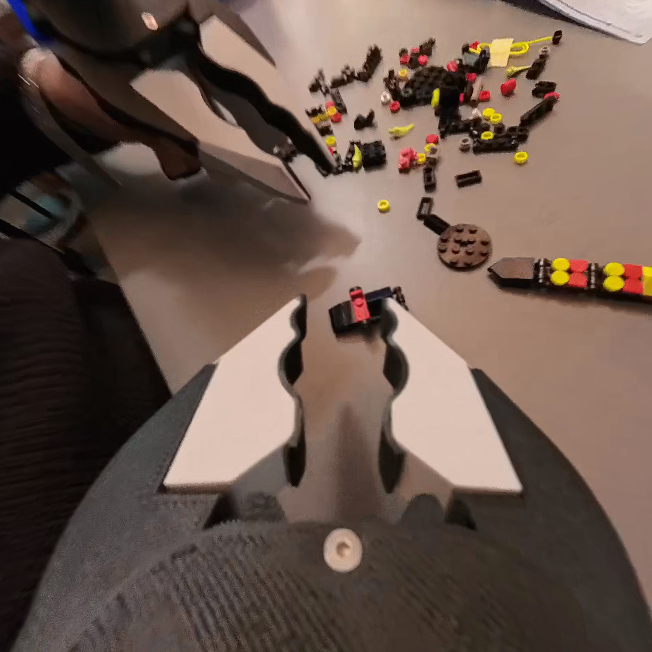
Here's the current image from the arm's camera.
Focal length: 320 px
[request] How far does the spot at (125, 229) lie from the point of view of this shot in cm?
[reply] 29.1
[request] Of the spot at (235, 468) and the spot at (453, 362), which sits deeper in the scene?
[reply] spot at (453, 362)
[request] How much more distant than the spot at (623, 507) is the spot at (58, 450) in cm?
[reply] 3.0
[request] Where along the depth axis is the spot at (422, 258), counting from the camera in cm?
[reply] 20.2
[request] Camera-to-spot at (394, 379) range in cm?
[reply] 10.9
